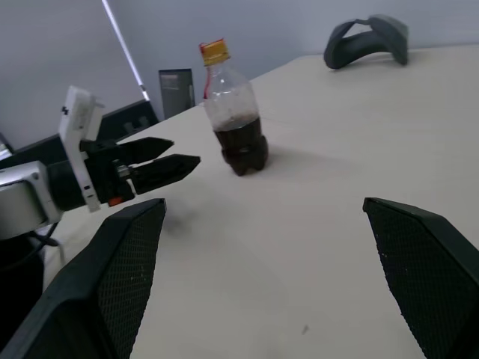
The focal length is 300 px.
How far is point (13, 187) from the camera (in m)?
0.265
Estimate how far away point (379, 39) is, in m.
0.600
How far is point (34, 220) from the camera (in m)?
0.282
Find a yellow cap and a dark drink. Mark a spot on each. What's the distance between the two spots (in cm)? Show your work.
Yellow cap: pixel (215, 52), depth: about 33.6 cm
Dark drink: pixel (243, 142), depth: about 36.6 cm
Offset across the image: about 10.5 cm
Depth offset = 36.6 - 33.6 = 3.0 cm
Total distance = sqrt(offset across the image^2 + depth offset^2) = sqrt(10.5^2 + 3.0^2) = 10.9 cm
